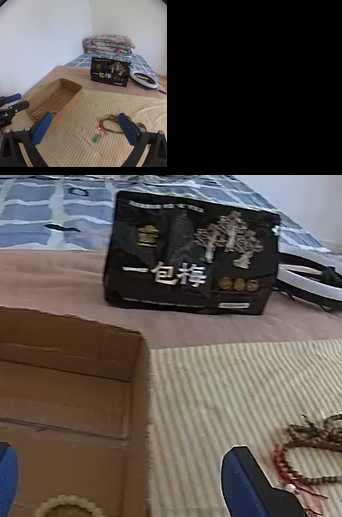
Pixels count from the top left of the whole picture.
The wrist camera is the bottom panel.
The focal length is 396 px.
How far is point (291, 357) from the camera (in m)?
0.47
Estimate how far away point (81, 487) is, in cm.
29.3
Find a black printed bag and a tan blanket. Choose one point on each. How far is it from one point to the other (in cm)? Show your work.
Black printed bag: at (192, 255), depth ≈ 50.2 cm
Tan blanket: at (1, 280), depth ≈ 54.6 cm
Gap in the image plane ≈ 26.7 cm
Depth gap = 54.6 - 50.2 = 4.4 cm
Distance = √(gap in the image plane² + depth gap²) = √(26.7² + 4.4²) = 27.1 cm
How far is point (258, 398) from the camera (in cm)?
40.2
